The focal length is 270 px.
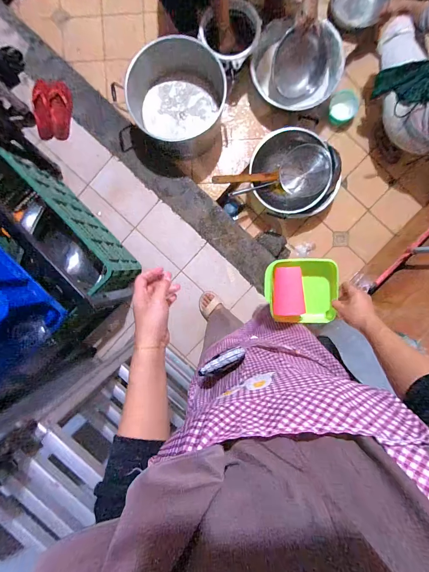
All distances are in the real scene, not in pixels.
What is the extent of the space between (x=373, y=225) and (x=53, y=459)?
1.625 metres

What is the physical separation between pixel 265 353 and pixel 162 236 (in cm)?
98.7

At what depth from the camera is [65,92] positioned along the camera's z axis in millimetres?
1280

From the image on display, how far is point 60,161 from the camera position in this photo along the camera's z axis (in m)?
1.301

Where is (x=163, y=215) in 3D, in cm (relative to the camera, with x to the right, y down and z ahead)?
(-24.5, -34.1, 131.6)

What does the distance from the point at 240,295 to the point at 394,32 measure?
1295 mm

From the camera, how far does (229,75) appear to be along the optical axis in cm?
106.8

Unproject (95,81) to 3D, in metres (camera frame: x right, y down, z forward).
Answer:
(-0.597, -1.025, 1.358)

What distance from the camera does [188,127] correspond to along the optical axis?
4.231 feet

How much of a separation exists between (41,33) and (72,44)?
0.144 m

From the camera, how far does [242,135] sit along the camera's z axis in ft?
4.546

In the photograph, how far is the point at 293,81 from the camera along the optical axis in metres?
1.259

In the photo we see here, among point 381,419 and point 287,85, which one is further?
point 287,85

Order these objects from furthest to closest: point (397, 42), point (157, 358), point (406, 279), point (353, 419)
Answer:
point (397, 42)
point (406, 279)
point (157, 358)
point (353, 419)

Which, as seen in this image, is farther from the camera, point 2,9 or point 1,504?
point 2,9

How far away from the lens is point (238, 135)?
1.385 meters

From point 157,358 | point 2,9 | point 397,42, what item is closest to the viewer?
point 157,358

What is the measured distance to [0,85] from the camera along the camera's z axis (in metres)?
1.128

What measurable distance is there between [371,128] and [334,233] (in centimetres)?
55.5

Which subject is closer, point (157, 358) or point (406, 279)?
point (157, 358)

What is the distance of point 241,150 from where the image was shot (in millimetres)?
1413

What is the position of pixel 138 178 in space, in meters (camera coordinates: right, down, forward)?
(-0.368, -0.523, 1.315)

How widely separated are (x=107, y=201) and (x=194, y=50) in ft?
2.491
